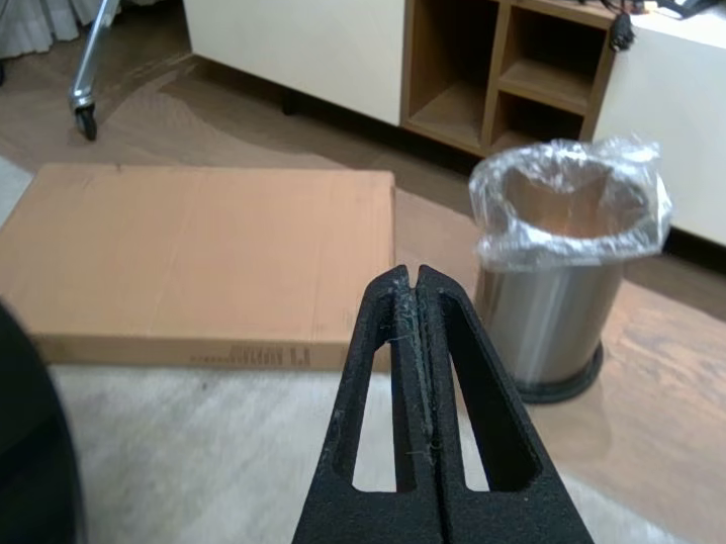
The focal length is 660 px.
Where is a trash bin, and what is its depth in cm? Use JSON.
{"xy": [557, 285], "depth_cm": 84.2}
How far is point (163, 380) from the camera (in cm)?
103.9
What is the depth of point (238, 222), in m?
1.19
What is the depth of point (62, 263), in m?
1.11
